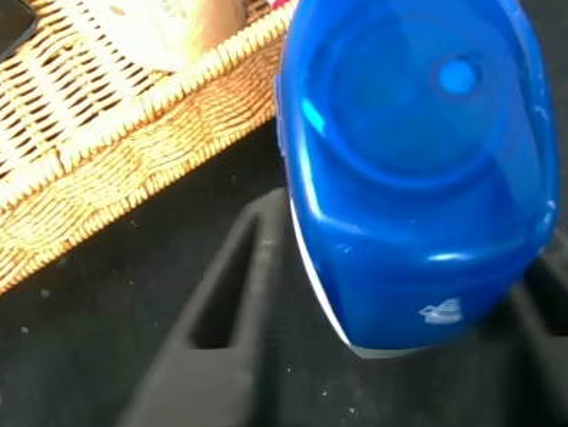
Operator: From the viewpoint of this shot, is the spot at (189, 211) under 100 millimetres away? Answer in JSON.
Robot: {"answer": false}
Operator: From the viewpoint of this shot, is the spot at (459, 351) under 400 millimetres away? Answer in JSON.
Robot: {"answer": true}
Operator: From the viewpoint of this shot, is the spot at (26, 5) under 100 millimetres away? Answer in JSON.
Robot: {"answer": false}
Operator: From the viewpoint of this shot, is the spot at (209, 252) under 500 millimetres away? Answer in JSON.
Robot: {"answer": true}
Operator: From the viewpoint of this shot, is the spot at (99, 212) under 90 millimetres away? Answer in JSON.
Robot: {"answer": false}
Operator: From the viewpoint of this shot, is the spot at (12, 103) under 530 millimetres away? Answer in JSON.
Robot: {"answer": true}
